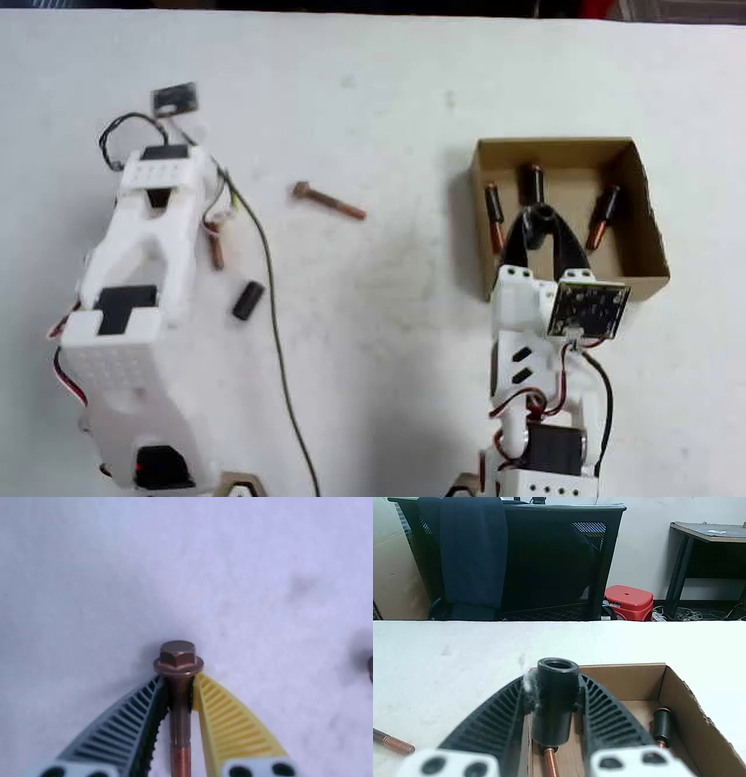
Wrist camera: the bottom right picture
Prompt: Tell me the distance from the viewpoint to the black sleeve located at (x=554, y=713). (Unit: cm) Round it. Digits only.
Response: 12

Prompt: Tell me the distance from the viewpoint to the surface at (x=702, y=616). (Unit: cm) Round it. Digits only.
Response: 305

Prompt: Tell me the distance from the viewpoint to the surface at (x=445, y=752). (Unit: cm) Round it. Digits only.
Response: 8

